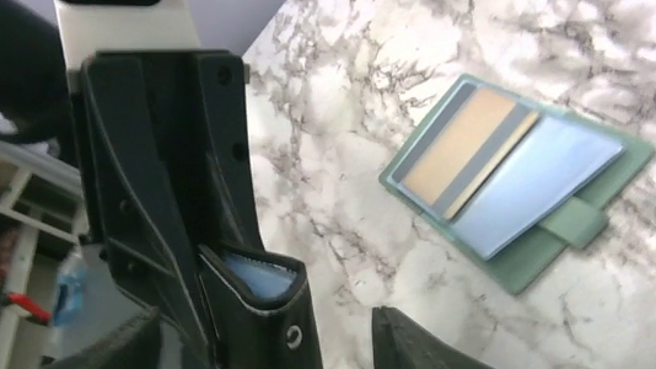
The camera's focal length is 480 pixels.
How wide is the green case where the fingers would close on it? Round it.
10 cm.
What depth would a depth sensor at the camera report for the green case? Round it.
25 cm.
